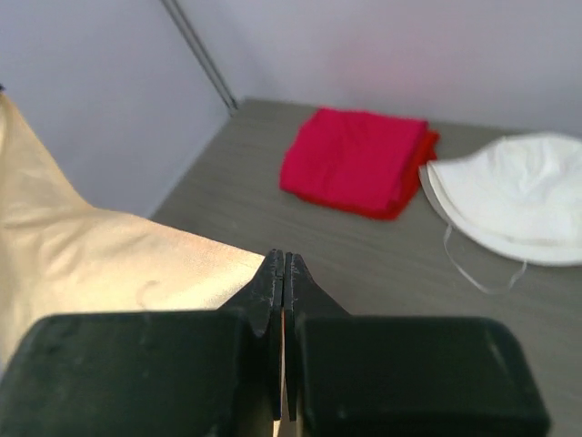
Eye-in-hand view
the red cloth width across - 26.0 centimetres
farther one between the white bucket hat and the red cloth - the red cloth
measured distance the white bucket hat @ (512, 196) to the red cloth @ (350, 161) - 28.1 centimetres
